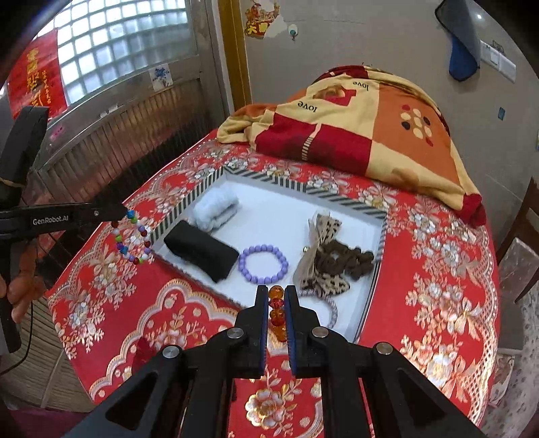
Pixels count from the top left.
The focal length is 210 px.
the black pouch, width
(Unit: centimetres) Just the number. 4.8
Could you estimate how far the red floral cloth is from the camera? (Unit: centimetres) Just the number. 23.0
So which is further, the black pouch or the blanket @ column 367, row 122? blanket
